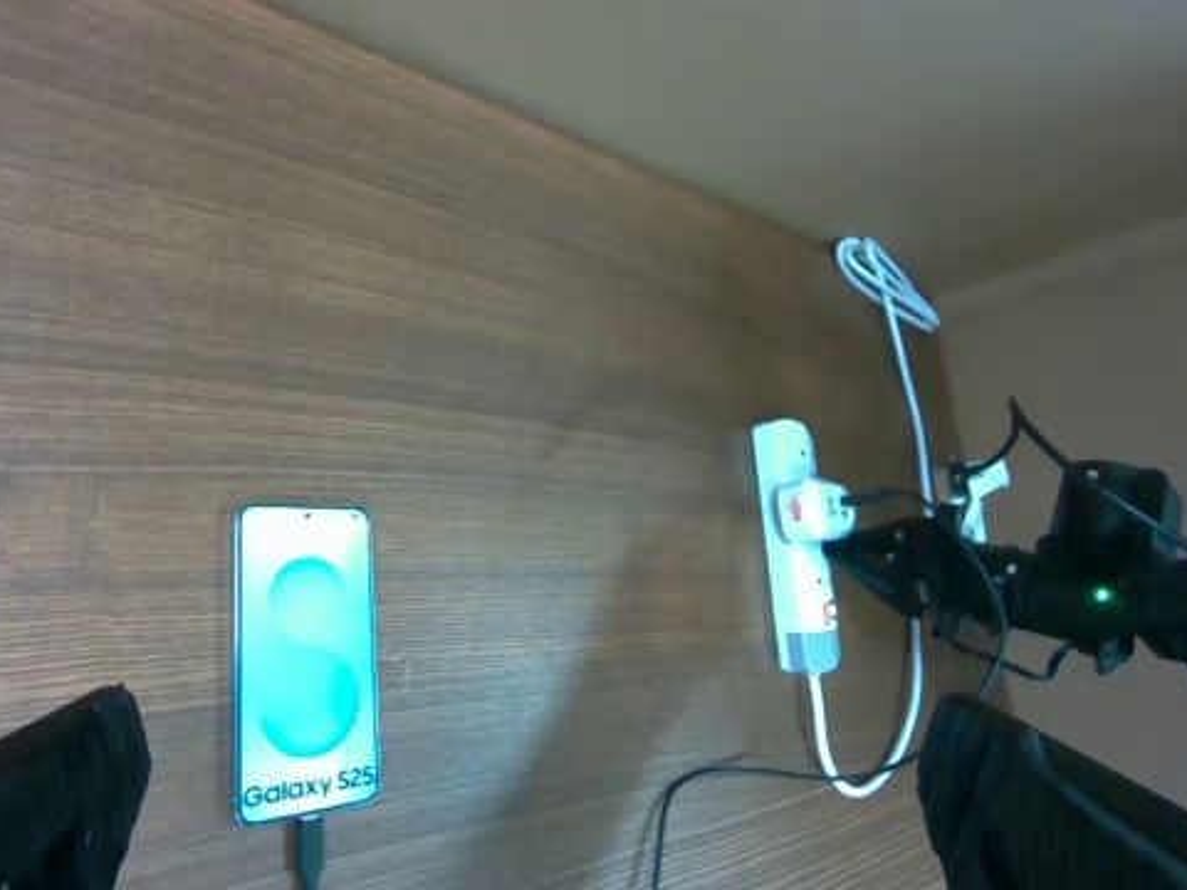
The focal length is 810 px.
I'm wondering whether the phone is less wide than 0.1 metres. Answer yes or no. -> Yes
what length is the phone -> 0.142 metres
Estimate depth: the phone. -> 0.382 metres
